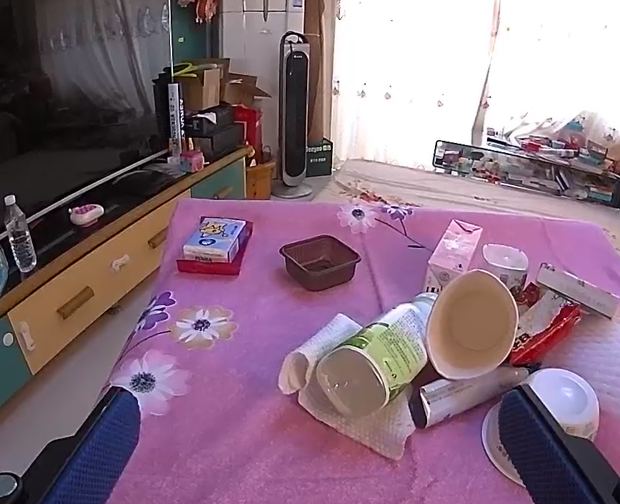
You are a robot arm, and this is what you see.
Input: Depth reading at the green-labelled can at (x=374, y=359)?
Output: about 0.269 meters
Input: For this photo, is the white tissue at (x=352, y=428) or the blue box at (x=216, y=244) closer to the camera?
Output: the white tissue
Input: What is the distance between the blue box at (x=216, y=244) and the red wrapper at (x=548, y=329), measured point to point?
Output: about 0.341 meters
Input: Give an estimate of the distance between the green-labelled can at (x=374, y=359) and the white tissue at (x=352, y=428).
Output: about 0.062 meters
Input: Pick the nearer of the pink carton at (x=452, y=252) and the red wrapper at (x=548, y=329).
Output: the red wrapper
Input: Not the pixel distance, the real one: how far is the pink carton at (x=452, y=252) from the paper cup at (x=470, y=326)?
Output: about 0.148 meters
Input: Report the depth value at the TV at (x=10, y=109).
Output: about 1.174 meters
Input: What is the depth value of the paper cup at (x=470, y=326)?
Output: about 0.300 meters
